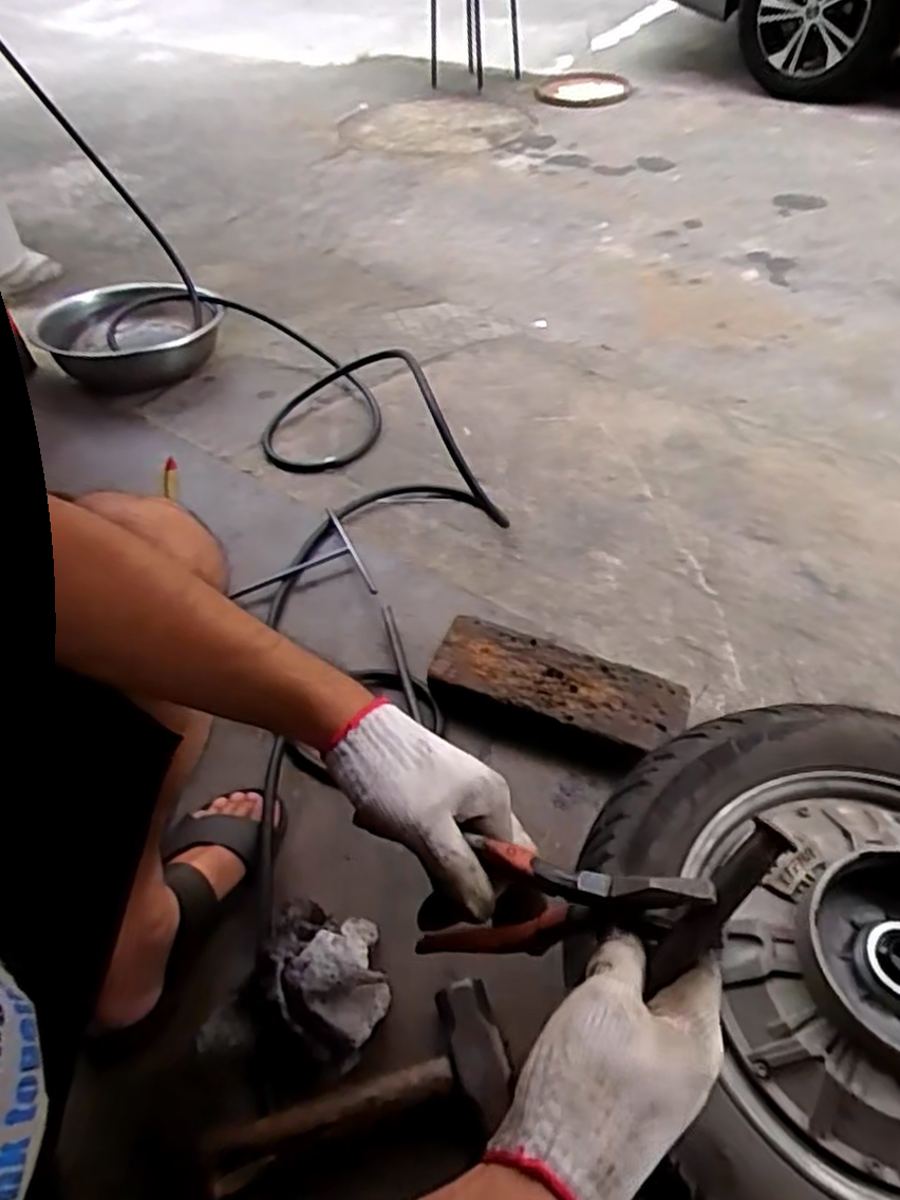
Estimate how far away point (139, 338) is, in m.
1.396
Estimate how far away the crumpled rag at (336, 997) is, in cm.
65.9
